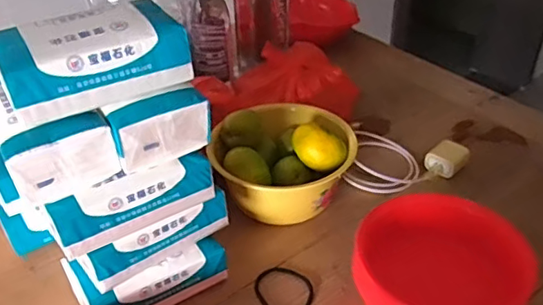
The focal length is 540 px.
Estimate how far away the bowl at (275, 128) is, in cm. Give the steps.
Endpoints: (206, 153), (358, 153)
Physical size ~ 19.7 cm
Size in pixels = 358 - 206 = 152 px
Distance = focal length * physical size / size in pixels = 540 * 19.7 / 152 = 70.0 cm
